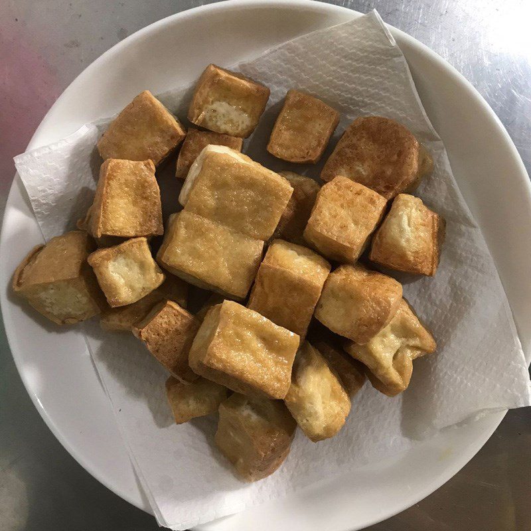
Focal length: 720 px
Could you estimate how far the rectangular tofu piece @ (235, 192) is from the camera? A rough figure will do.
Measured from the camera, the rectangular tofu piece @ (235, 192) is 33 cm away.
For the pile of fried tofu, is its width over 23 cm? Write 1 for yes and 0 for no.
0
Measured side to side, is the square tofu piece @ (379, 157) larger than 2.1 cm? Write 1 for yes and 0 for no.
1
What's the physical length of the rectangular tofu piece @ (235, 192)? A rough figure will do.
The estimated length of the rectangular tofu piece @ (235, 192) is 5 cm.
